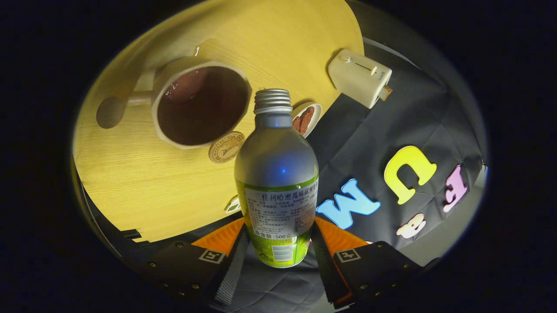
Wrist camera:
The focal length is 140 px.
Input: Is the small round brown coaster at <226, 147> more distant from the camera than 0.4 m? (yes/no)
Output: No
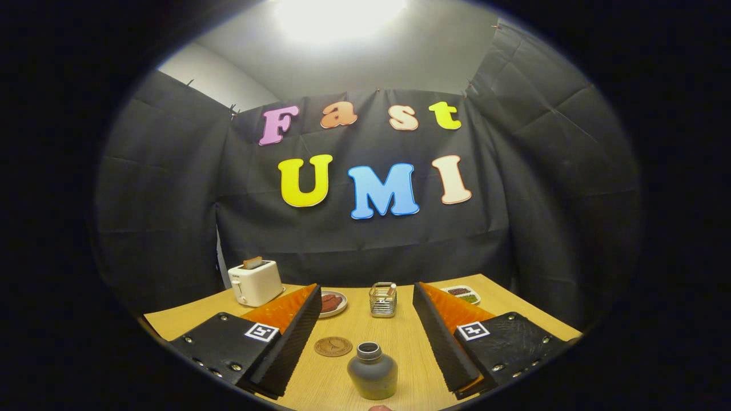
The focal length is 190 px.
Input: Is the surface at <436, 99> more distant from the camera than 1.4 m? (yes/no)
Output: No
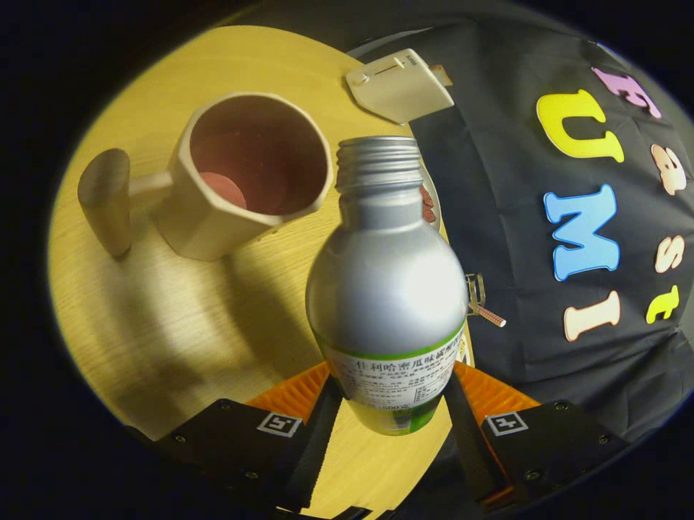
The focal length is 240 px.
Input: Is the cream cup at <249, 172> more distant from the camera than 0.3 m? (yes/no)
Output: No
